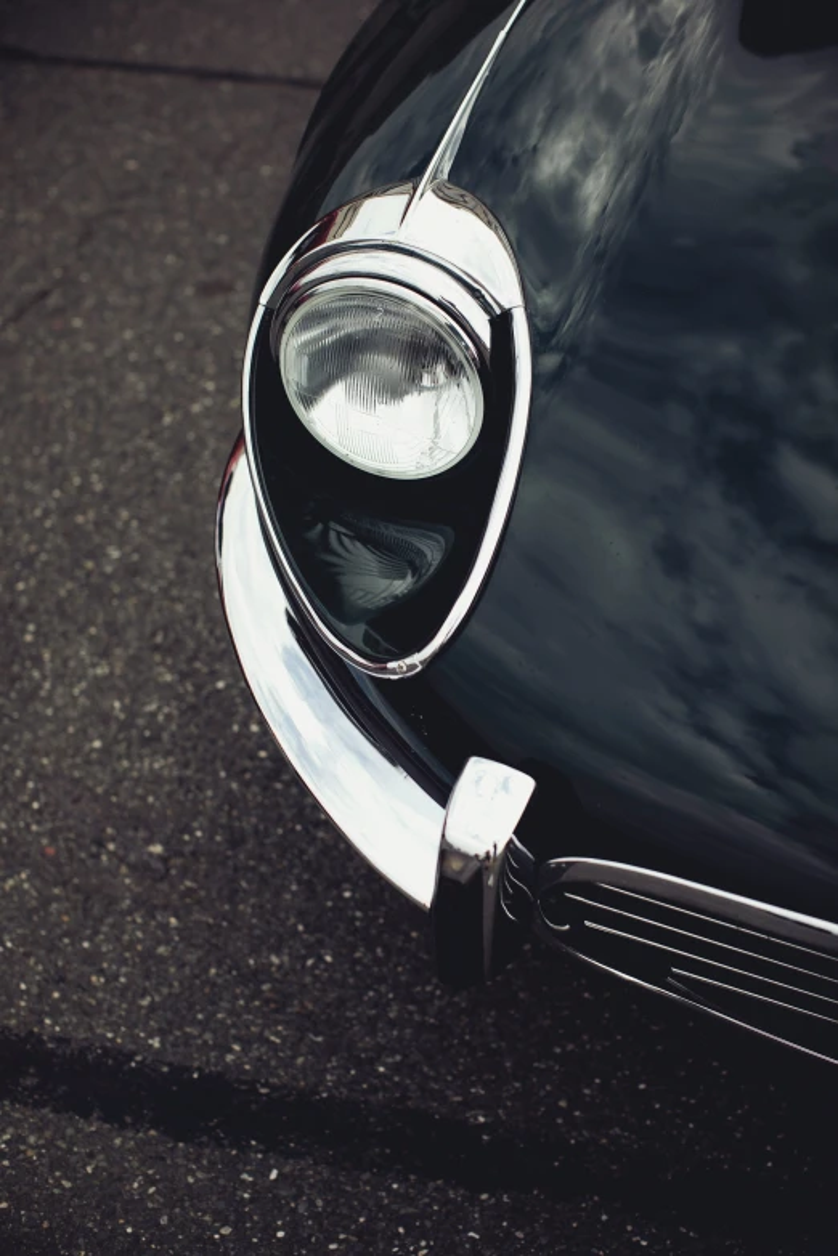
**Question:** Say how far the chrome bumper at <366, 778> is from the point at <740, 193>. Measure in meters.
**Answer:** around 0.55 metres

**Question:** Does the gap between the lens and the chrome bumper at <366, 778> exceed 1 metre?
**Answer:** yes

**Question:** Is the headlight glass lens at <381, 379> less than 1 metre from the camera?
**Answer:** no

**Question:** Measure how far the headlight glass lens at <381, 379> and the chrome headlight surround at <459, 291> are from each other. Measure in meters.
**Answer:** around 0.09 metres

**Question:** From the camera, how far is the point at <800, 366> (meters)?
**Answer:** around 1.37 metres

